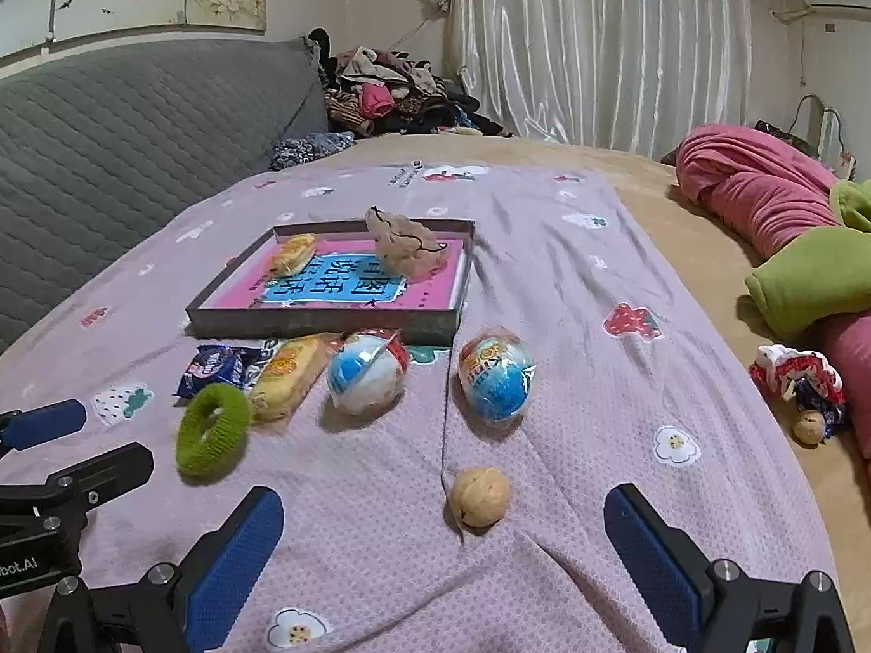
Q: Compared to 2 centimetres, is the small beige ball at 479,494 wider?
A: Yes
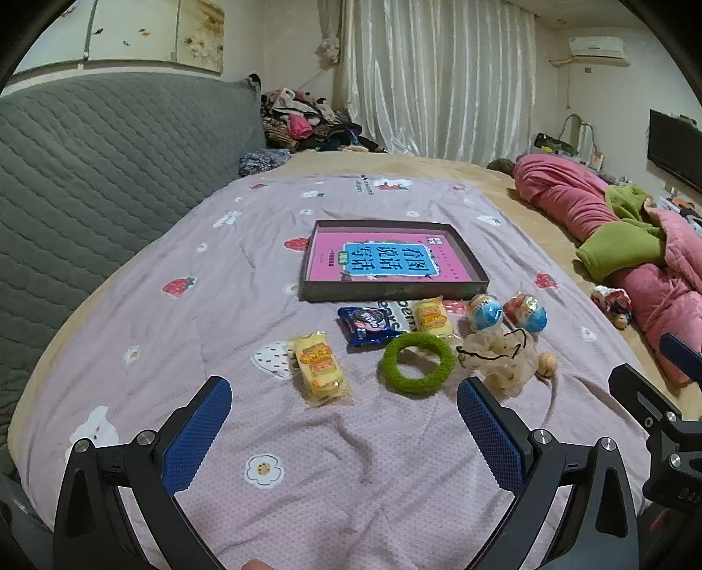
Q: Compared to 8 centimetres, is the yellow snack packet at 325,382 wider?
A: No
